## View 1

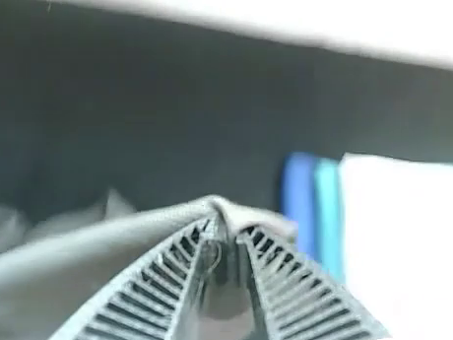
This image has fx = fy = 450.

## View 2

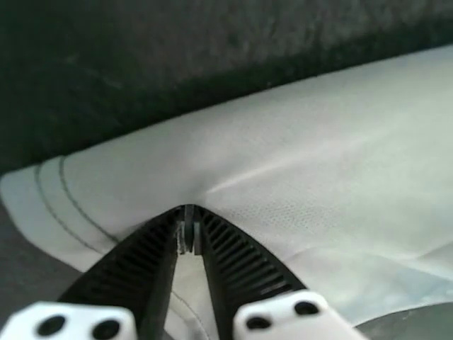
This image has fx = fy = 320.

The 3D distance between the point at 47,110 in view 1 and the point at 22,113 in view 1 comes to 0.8 in.
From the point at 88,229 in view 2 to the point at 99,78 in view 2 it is 2.1 in.
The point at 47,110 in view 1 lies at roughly 16.1 in from the camera.
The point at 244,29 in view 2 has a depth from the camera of 3.8 in.
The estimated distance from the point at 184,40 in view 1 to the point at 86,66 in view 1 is 4.0 in.
